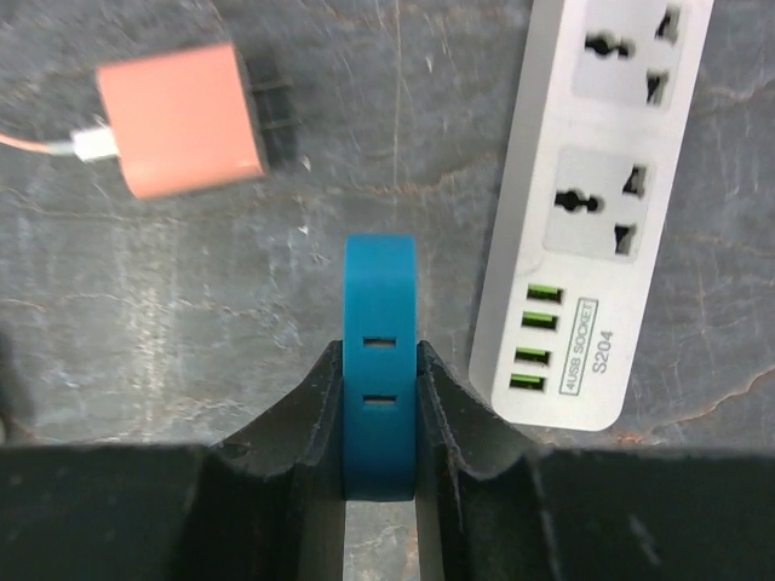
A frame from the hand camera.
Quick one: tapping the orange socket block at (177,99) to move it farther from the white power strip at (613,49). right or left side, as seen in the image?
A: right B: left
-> A: right
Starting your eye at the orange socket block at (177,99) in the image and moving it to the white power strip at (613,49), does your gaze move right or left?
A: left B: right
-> B: right
